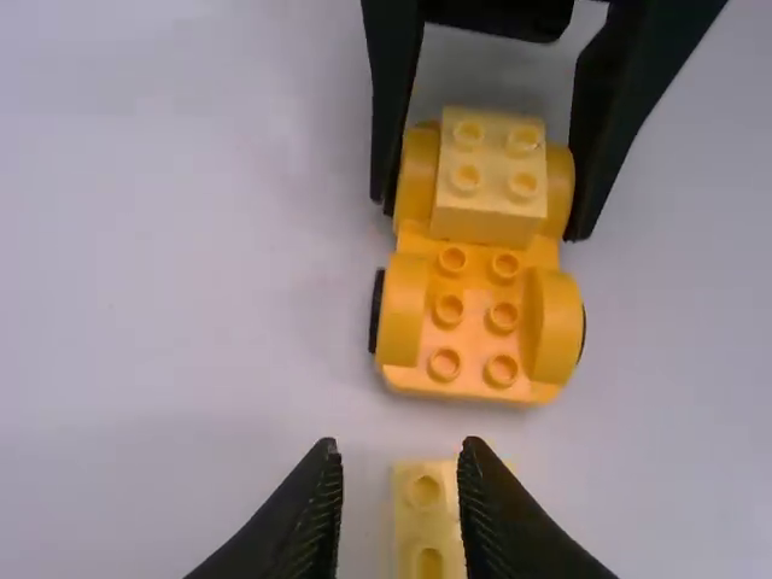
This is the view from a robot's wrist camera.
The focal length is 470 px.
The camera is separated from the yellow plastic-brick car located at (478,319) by 14 centimeters.
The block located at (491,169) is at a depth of 14 centimeters.
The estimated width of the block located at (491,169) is 3 centimeters.
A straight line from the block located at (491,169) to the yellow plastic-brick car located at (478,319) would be 4 centimeters long.
